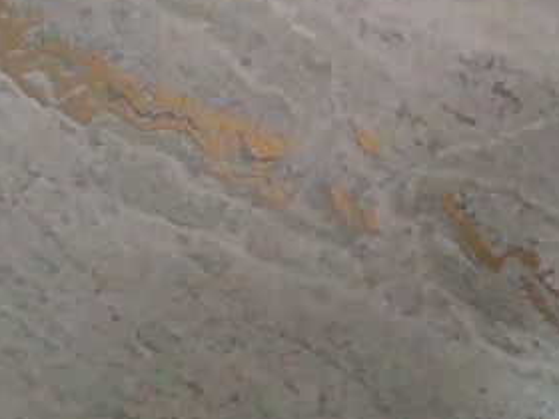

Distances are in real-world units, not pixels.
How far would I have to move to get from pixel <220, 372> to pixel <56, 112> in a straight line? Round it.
2 in
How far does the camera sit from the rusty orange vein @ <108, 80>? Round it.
5 in
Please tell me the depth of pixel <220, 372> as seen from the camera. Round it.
5 in
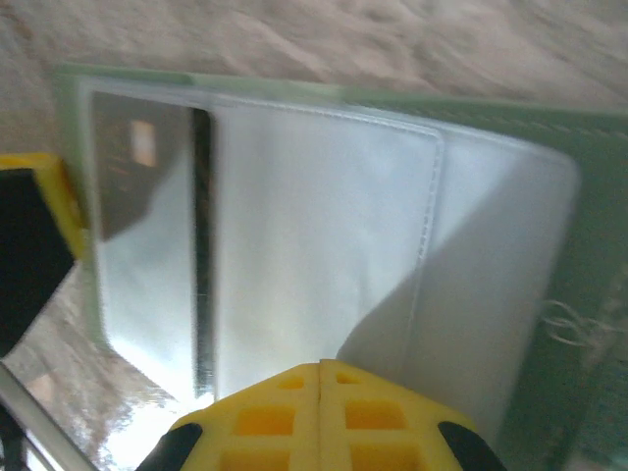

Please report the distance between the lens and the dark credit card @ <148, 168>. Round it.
5 in
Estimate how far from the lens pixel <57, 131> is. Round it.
6 in
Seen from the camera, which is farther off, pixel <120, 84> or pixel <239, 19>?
pixel <120, 84>
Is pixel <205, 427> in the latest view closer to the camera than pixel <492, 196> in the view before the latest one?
yes
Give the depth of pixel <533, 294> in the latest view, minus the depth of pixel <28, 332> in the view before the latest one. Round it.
-2 in
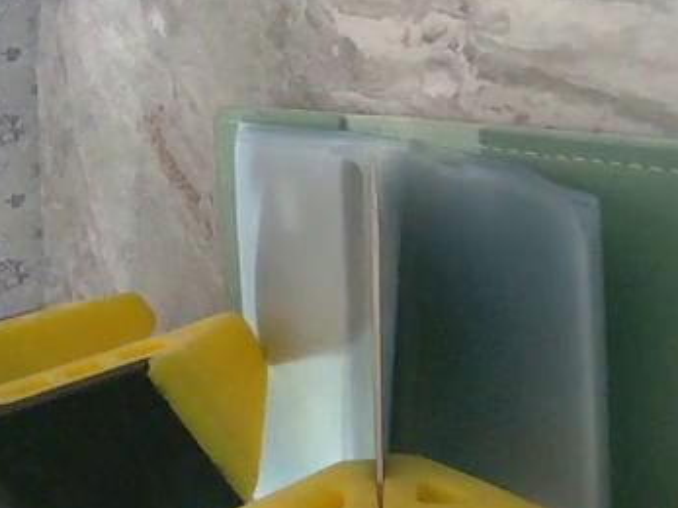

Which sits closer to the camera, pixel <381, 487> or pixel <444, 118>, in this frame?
pixel <381, 487>
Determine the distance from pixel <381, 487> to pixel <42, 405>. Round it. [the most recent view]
3 in
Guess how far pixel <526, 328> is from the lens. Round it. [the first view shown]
4 in
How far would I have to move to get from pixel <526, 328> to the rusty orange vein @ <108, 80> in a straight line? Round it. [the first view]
3 in
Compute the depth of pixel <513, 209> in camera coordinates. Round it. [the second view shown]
3 in
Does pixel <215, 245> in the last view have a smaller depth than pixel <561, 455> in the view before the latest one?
no
